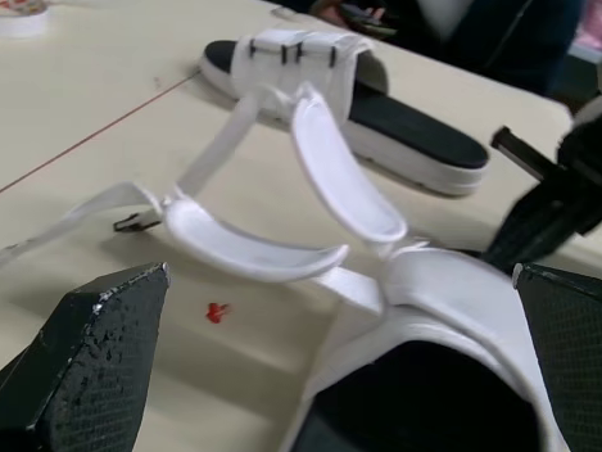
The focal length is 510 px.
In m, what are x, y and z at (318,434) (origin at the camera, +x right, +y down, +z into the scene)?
(0.006, 0.070, 0.167)

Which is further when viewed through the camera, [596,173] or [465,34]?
[465,34]

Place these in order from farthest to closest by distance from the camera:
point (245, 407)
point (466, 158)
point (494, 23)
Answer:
point (494, 23) > point (466, 158) > point (245, 407)

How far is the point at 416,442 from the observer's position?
174 mm

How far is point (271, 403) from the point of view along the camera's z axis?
201 millimetres

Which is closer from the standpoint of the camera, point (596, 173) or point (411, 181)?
point (596, 173)

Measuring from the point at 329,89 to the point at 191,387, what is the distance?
0.265m

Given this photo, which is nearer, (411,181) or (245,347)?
(245,347)

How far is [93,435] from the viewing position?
66 mm

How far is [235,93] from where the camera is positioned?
0.422 meters

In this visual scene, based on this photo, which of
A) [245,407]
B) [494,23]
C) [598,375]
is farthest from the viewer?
[494,23]

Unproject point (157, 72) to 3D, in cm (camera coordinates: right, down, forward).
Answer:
(-12.3, -13.1, 43.4)

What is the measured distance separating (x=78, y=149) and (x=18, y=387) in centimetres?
27.9

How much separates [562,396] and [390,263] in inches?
4.81

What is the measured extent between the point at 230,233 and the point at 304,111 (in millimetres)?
64

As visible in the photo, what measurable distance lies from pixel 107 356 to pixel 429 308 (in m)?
0.120

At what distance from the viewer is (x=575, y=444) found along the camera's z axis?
0.262 feet

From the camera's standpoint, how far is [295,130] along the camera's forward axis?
0.214 meters

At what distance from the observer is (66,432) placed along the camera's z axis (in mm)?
59

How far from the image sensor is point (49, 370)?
6.1 cm

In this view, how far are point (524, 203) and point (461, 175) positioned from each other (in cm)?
10.6

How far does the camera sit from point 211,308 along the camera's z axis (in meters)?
0.231

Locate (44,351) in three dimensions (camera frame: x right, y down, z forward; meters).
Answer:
(-0.033, 0.016, 0.064)
